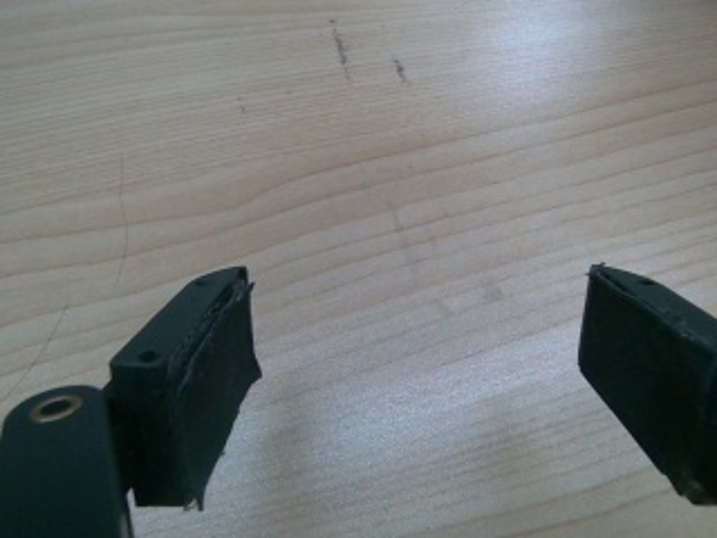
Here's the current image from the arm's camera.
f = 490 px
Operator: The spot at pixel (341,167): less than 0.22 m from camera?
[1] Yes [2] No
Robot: 1
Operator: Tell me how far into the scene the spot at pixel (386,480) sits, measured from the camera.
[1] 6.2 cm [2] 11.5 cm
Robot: 2
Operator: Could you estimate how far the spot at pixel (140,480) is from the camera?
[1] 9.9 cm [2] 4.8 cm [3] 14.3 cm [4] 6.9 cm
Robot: 4
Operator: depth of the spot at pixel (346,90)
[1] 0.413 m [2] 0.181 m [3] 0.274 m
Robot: 2
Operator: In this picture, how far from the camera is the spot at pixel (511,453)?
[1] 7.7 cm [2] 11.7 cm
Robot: 2
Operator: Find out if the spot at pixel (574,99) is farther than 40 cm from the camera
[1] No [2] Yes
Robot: 1
